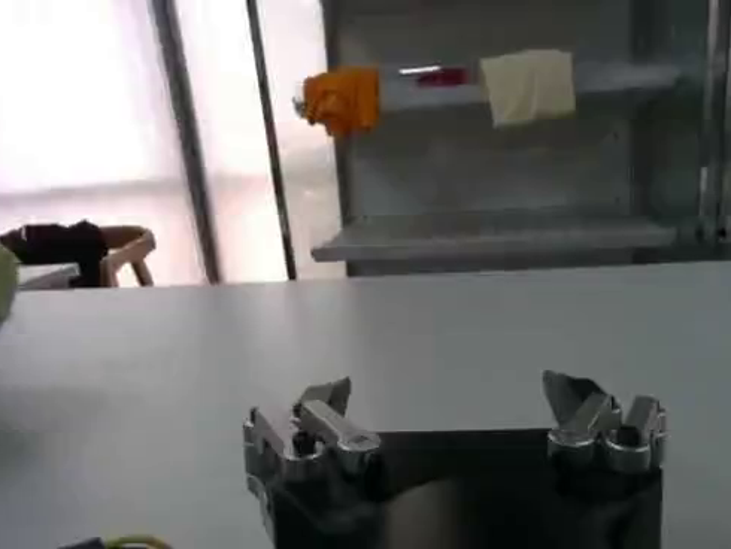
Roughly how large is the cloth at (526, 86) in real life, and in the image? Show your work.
Physical span ≈ 18.7 cm
Edge pixels: (488, 93), (572, 78)
Apparent span = √((572 − 488)² + (93 − 78)²) = 85 px
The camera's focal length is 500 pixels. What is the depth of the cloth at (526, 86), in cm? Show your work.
Depth = focal length × physical span / apparent span = 500 × 18.7 / 85 = 110.0 cm
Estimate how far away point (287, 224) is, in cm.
116.9
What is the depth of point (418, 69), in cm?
149.4
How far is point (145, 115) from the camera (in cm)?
190.4
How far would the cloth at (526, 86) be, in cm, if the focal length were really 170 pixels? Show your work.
Depth = focal length × physical span / apparent span = 170 × 18.7 / 85 = 37.4 cm
